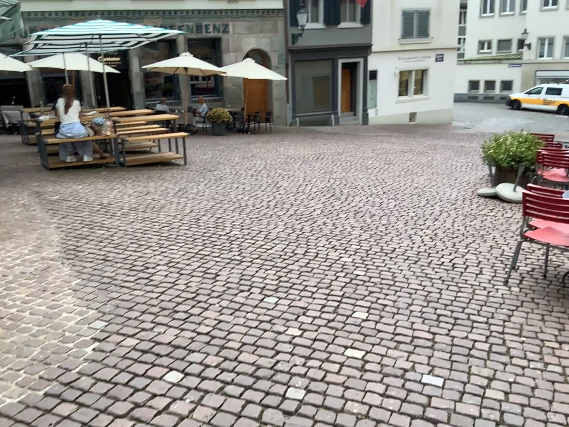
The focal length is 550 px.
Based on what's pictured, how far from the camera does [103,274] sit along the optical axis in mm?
4308

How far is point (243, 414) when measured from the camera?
2.52 m

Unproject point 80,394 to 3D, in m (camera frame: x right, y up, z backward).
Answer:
(-0.98, -0.87, -2.62)

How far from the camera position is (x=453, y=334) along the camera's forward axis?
3.50 meters

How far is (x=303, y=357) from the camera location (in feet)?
10.2

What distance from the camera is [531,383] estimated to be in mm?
2926

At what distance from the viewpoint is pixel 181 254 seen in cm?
491

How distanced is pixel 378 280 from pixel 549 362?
1531 mm

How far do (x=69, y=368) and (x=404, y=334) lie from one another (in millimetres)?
1975

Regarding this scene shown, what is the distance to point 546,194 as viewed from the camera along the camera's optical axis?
13.2 feet

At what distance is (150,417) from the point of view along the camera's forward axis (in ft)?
8.06

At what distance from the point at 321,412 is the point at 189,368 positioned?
769mm

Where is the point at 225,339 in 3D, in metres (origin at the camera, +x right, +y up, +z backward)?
(-0.36, -0.76, -3.29)

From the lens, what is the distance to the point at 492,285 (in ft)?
14.5

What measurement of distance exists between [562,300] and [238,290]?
241 cm

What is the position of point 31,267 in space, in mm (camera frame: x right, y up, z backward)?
(-2074, -439, -4429)
